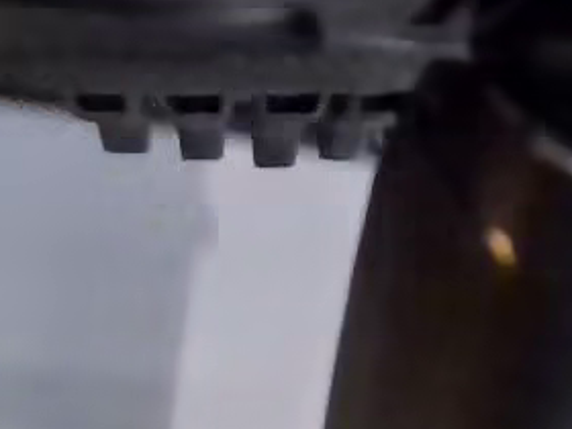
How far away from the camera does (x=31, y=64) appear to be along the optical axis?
0.065 m

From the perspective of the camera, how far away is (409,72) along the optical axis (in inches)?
2.85

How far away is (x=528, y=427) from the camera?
0.167ft

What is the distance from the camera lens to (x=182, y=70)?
7.1 cm

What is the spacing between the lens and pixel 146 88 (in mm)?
79

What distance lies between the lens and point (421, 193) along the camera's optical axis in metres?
0.058

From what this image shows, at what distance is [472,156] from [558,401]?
0.020 metres

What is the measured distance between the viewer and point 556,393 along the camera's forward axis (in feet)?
0.161

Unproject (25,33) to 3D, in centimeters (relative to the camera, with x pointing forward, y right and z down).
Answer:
(5.4, -2.4, -1.7)

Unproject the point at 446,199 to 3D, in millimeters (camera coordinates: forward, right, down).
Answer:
(55, 14, -1)

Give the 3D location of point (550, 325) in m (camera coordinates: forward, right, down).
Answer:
(0.048, 0.020, 0.009)

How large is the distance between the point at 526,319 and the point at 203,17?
0.037 m

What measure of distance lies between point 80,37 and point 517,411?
5.0cm

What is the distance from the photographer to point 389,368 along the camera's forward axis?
0.063 metres

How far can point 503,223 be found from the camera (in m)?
0.050
